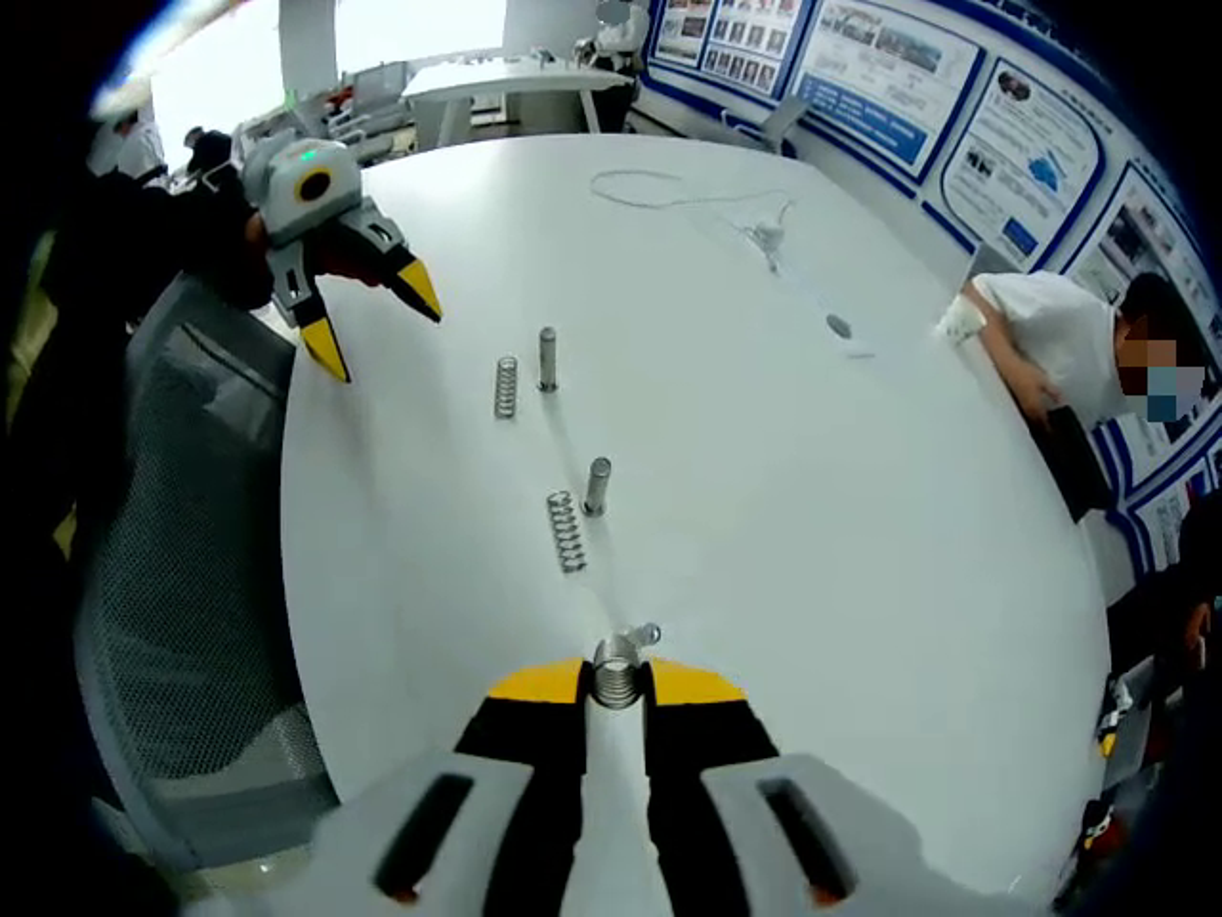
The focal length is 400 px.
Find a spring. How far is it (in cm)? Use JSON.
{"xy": [566, 530], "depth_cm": 25.9}
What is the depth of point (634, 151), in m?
0.606
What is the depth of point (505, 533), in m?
0.252
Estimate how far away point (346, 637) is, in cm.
20.2
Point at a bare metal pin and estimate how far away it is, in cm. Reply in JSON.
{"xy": [600, 469], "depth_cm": 21.9}
